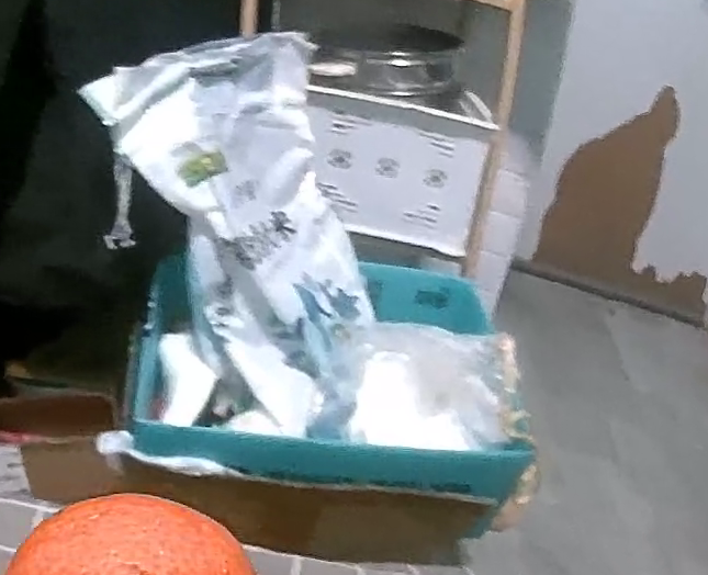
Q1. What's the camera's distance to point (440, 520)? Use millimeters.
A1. Its depth is about 595 millimeters.

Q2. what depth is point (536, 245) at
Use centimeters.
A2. About 172.5 centimeters from the camera.

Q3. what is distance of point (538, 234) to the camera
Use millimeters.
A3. Roughly 1711 millimeters from the viewpoint.

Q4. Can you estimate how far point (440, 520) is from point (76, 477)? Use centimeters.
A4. Roughly 42.7 centimeters.

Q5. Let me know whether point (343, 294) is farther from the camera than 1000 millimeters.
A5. nope

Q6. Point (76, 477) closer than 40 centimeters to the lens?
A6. nope

